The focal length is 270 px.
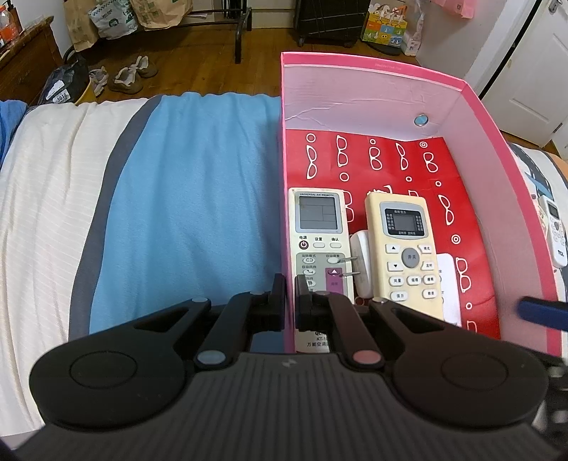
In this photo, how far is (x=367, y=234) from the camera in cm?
20.0

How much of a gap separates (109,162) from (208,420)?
12.13 inches

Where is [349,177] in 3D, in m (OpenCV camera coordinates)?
(0.063, -0.040, 0.259)

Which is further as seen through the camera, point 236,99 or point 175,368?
point 236,99

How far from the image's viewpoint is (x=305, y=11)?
97.8 cm

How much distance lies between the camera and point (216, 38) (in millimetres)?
1130

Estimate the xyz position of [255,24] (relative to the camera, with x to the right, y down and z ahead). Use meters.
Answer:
(-0.175, -1.079, 1.184)

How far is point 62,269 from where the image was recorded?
0.196m

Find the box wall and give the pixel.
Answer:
[288, 248]

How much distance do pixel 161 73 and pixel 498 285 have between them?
1307mm

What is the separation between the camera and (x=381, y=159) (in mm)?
266

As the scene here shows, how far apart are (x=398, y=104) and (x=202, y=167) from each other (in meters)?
0.222

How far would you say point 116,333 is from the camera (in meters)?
0.061

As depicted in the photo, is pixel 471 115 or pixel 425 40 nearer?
pixel 471 115

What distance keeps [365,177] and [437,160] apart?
0.092 metres

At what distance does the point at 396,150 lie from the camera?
27.2cm

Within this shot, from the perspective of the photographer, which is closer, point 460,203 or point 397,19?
point 460,203

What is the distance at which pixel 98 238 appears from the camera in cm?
21.8
